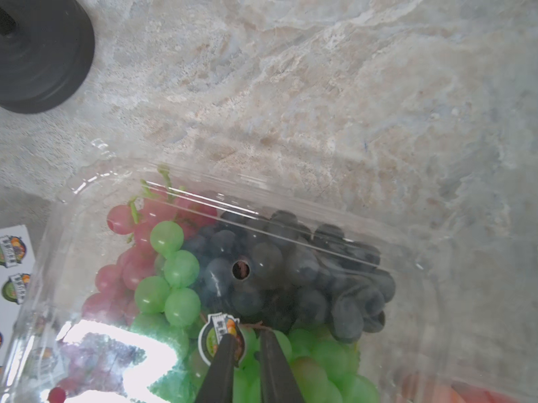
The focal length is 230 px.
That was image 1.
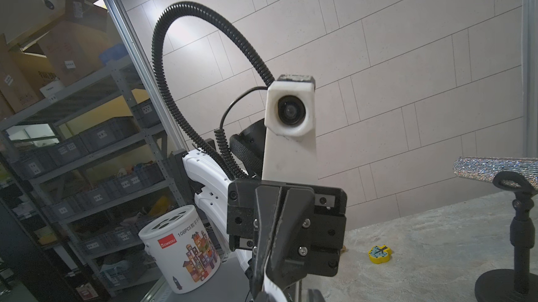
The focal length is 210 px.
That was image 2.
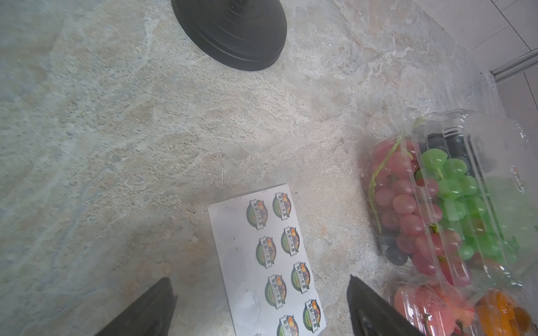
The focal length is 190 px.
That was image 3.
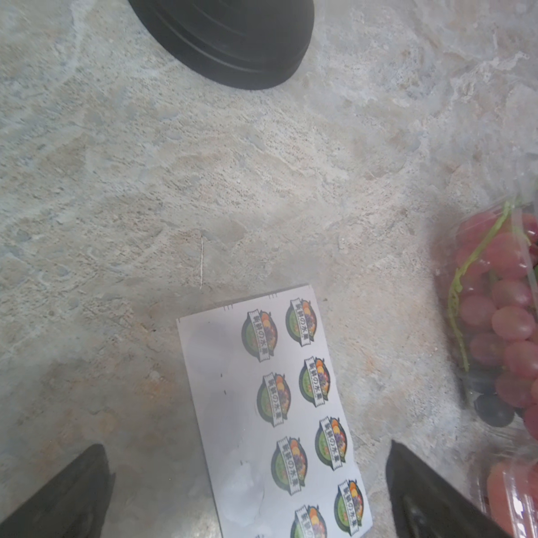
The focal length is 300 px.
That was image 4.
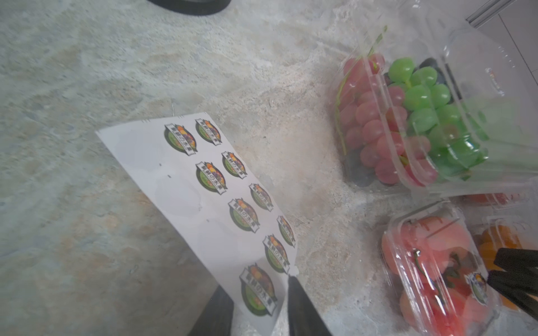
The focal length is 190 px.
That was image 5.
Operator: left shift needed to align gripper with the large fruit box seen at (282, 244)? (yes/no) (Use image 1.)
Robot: no
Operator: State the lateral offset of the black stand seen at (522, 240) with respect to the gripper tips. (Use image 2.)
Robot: Close to 13.3 inches to the right.
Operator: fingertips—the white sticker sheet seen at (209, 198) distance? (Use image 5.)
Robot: 1.9 inches.
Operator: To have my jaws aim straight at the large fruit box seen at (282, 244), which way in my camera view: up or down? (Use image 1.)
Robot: Go up to aim at the large fruit box seen at (282, 244).
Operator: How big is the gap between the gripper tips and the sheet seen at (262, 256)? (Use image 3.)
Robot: The sheet seen at (262, 256) is 2.1 inches away.
